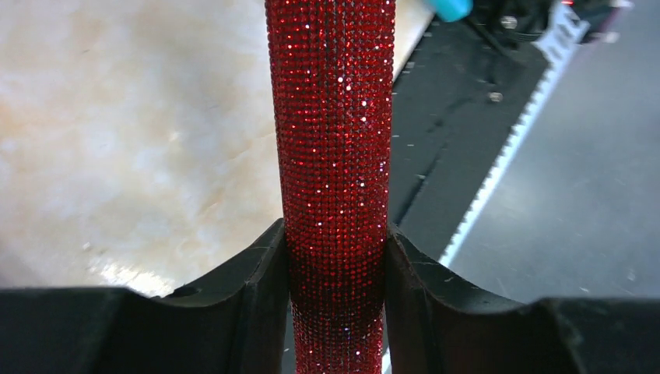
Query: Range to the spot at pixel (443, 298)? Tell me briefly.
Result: Relative to the camera, the spot at pixel (443, 298) sits at a depth of 6.9 centimetres.
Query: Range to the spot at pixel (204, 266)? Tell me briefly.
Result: Relative to the camera, the spot at pixel (204, 266) sits at a depth of 22.5 centimetres.
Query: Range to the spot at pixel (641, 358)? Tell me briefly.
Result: Relative to the camera, the spot at pixel (641, 358) sits at a depth of 2.9 centimetres.
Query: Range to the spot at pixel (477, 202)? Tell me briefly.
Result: Relative to the camera, the spot at pixel (477, 202) sits at a depth of 28.9 centimetres.
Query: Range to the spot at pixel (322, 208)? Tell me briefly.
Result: Relative to the camera, the spot at pixel (322, 208) sits at a depth of 10.7 centimetres.
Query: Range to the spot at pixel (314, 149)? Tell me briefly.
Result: Relative to the camera, the spot at pixel (314, 149) sits at a depth of 10.1 centimetres.
